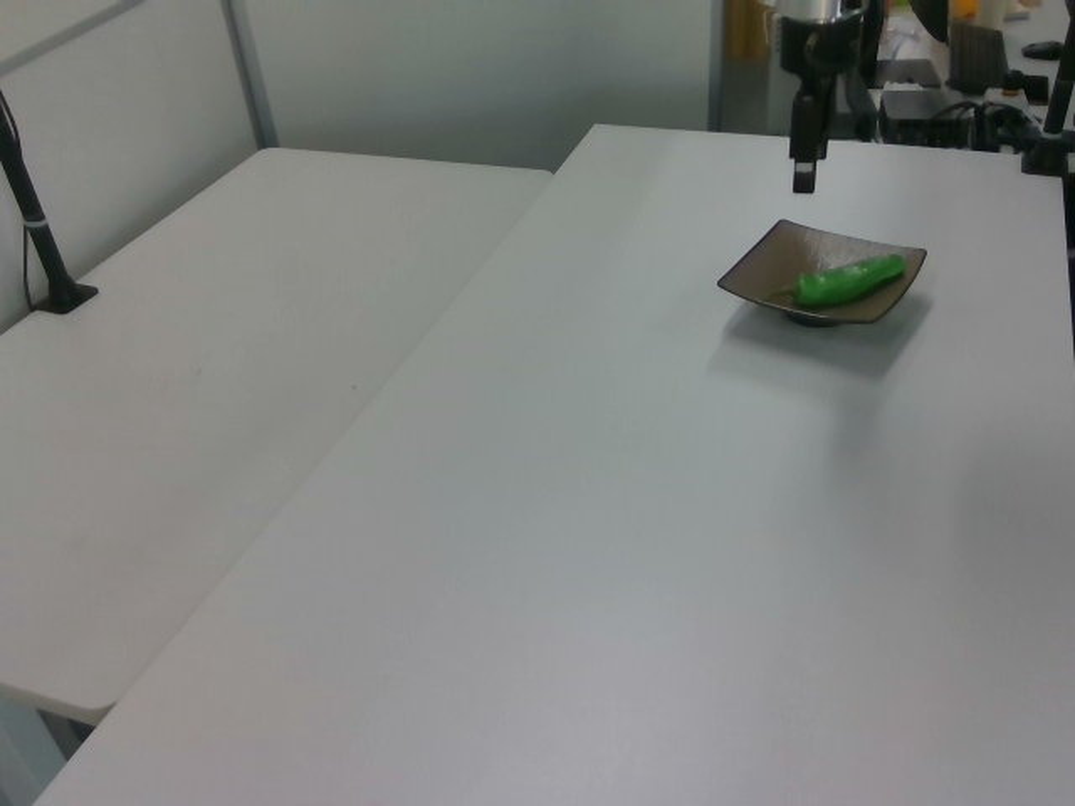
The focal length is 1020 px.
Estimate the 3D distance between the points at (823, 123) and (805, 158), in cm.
4.3
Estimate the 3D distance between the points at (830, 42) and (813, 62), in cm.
2.3
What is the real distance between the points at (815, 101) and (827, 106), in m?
0.044
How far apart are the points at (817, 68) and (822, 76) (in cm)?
1.0
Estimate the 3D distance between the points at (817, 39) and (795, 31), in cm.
2.2
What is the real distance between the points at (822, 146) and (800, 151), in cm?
12.4
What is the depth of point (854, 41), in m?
0.993
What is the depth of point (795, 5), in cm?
97.0
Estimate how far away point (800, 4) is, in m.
0.966
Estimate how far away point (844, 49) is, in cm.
98.9
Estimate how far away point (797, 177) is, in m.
1.046
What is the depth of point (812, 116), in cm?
99.3
